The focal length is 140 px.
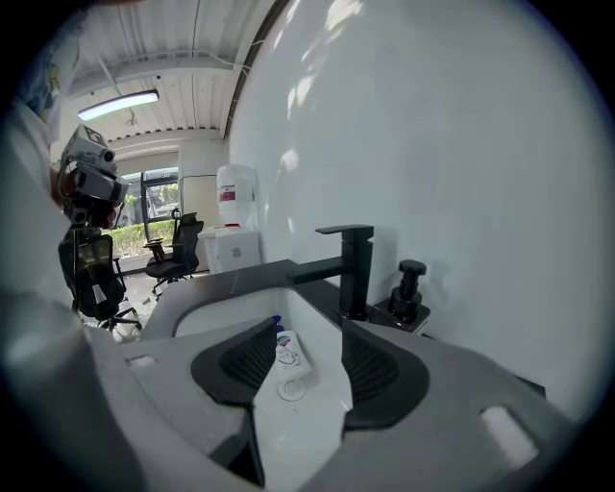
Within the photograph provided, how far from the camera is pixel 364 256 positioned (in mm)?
235

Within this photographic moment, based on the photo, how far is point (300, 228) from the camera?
1.685ft

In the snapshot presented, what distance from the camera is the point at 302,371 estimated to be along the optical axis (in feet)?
0.833

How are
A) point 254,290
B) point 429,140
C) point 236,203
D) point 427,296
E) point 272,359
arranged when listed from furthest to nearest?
point 236,203 > point 254,290 > point 427,296 > point 429,140 > point 272,359

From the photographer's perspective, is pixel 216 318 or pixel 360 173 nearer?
pixel 360 173

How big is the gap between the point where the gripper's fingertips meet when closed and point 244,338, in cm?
4.7

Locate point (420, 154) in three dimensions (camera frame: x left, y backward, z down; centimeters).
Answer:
(-17.4, -17.2, -14.9)

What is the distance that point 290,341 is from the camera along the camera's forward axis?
316 millimetres

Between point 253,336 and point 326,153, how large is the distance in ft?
1.354

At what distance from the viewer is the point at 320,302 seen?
13.06 inches

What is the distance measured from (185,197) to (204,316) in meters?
2.980

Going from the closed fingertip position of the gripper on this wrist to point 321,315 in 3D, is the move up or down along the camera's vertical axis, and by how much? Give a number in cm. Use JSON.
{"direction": "down", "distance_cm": 9.1}

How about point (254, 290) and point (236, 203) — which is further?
point (236, 203)

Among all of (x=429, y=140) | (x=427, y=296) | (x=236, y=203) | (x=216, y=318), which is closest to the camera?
(x=429, y=140)

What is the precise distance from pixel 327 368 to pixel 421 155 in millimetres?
421

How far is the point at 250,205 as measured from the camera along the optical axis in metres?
0.956

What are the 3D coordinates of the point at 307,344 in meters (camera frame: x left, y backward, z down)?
(0.007, -0.312, 0.233)

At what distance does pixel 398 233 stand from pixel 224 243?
958mm

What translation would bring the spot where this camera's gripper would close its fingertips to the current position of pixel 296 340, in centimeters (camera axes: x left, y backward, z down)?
(2.7, -21.5, 17.6)

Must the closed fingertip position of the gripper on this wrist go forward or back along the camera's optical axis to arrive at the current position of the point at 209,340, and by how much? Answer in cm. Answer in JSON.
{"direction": "back", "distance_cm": 4.6}

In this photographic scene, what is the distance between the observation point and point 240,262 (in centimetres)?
95.4

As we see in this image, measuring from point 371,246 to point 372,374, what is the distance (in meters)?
0.200

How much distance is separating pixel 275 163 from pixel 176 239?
2060 millimetres

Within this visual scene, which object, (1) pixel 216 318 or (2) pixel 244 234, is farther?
(2) pixel 244 234

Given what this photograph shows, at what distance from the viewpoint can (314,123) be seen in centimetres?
35.1

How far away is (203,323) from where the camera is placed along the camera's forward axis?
0.934ft

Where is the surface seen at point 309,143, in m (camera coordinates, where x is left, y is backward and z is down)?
(0.000, -0.389, -0.322)
